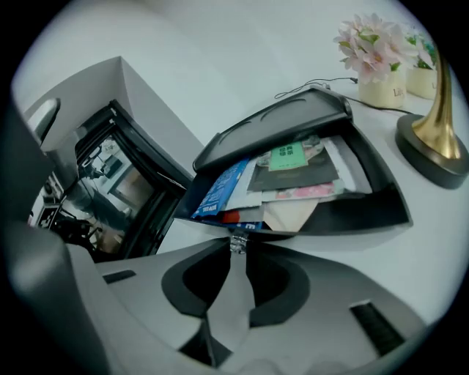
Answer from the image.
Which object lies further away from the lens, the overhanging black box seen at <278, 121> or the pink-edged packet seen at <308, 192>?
Between the overhanging black box seen at <278, 121> and the pink-edged packet seen at <308, 192>, the one lying at greater depth is the overhanging black box.
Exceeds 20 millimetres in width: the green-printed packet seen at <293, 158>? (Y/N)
Y
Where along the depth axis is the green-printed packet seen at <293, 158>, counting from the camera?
From the lens, the green-printed packet seen at <293, 158> is about 0.102 metres away.
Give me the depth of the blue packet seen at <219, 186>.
Relative to the camera, the blue packet seen at <219, 186> sits at a depth of 0.143 metres.
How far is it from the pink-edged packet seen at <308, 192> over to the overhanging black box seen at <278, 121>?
The segment joining the pink-edged packet seen at <308, 192> and the overhanging black box seen at <278, 121> has a length of 0.106 metres.
